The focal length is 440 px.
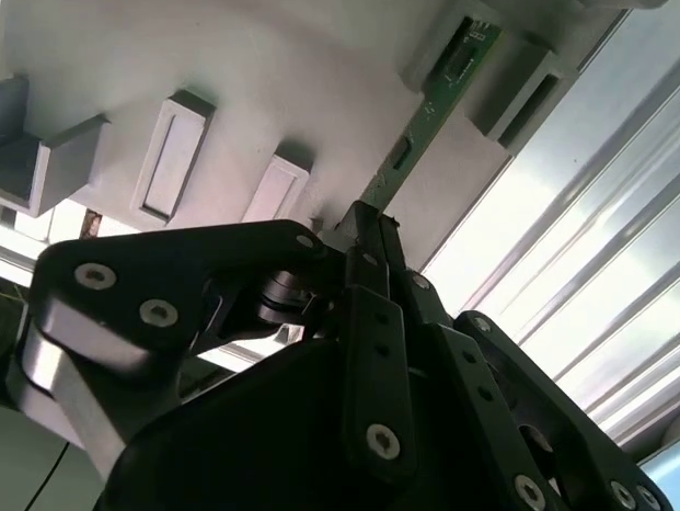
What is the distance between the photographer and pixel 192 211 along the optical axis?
8.18 inches

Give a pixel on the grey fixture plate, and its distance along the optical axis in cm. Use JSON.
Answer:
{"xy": [266, 83], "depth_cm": 17.7}

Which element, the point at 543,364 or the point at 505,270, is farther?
the point at 543,364

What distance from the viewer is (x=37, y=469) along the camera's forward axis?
1.306 metres

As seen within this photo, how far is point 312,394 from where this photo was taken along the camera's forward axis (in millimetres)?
77

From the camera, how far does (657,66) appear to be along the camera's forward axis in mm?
175

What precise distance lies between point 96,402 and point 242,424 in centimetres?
2.3

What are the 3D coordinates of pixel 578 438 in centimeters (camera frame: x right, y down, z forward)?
(5.2, 3.9, 9.3)

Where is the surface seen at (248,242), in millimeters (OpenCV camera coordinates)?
(-22, -3, 104)

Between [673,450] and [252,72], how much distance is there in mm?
317

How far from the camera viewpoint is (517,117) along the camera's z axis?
163 mm

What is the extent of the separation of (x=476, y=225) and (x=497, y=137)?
59 millimetres

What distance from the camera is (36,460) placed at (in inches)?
51.74

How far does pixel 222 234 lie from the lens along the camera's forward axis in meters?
0.102

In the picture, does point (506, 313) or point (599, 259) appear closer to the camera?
point (599, 259)

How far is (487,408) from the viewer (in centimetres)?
8.1

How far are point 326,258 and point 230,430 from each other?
0.212ft

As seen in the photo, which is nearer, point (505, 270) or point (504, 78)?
point (504, 78)
